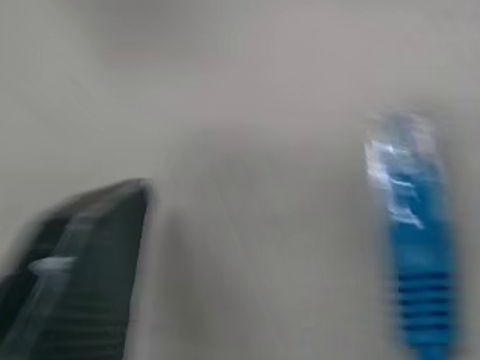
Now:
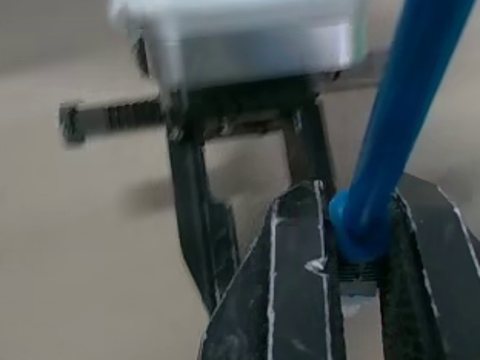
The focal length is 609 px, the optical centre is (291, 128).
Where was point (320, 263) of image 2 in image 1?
on the gripper
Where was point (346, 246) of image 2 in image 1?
on the gripper
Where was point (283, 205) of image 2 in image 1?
on the gripper
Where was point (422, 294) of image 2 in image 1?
on the gripper
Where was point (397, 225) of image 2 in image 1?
on the gripper
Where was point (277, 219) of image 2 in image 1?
on the gripper
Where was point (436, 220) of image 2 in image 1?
on the gripper
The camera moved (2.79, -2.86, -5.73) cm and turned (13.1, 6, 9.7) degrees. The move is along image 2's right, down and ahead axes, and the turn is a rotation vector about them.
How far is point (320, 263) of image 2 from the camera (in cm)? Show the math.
Same point in image 1: it moves with the camera, so can't triangulate
Depth by eye ~ 7.0 cm
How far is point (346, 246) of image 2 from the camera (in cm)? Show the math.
Same point in image 1: it moves with the camera, so can't triangulate
Depth by eye ~ 8.0 cm
